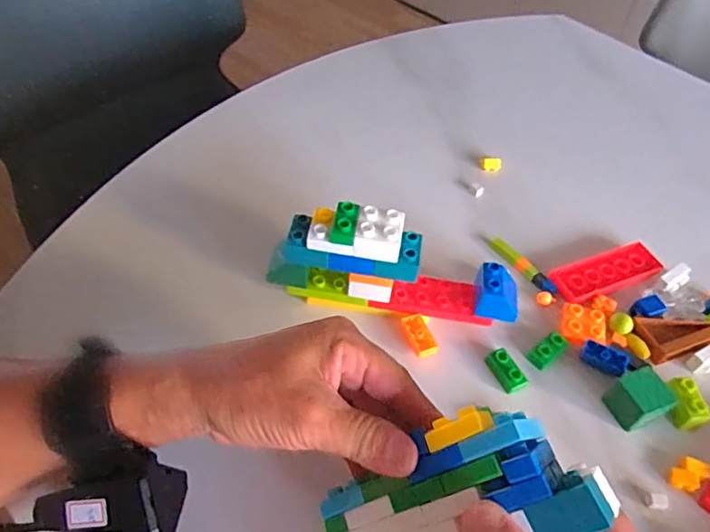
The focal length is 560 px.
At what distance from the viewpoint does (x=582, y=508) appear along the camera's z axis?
0.788ft

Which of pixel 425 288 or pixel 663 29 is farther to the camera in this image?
pixel 663 29

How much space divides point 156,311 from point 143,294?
1.8cm

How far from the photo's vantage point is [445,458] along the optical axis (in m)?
0.272

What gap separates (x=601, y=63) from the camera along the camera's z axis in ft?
2.268

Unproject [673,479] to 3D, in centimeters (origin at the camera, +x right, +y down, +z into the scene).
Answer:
(20.9, 14.0, 36.8)

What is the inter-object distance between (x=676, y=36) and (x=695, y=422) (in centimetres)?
89.8

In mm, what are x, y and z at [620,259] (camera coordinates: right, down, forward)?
(229, -6, 481)

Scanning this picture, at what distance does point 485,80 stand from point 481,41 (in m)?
0.054

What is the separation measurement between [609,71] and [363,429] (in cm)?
60.0

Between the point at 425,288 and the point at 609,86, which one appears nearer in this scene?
the point at 425,288

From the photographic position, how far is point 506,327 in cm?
44.1

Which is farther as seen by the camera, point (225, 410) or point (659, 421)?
point (659, 421)

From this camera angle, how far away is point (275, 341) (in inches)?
11.87

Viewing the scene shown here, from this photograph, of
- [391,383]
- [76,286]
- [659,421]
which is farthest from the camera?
[76,286]

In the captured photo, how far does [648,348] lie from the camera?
427 millimetres

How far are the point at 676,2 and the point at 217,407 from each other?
110.9 cm

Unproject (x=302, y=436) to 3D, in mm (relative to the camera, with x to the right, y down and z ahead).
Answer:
(-25, 83, 273)

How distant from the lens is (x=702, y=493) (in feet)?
1.192

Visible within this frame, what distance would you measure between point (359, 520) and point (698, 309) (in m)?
0.333

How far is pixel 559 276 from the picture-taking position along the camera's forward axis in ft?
1.525

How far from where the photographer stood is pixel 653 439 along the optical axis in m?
0.388

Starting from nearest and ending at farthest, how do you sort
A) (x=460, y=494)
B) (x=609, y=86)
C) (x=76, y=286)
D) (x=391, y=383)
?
1. (x=460, y=494)
2. (x=391, y=383)
3. (x=76, y=286)
4. (x=609, y=86)
